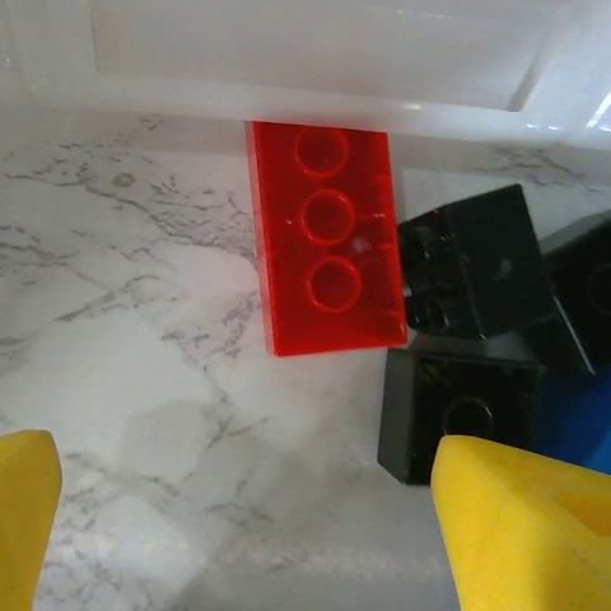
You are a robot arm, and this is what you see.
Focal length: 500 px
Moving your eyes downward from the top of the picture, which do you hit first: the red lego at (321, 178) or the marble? the red lego
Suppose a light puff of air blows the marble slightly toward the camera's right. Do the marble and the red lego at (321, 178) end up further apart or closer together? closer together
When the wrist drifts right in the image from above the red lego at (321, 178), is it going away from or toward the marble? away from
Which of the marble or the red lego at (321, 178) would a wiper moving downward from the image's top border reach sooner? the red lego
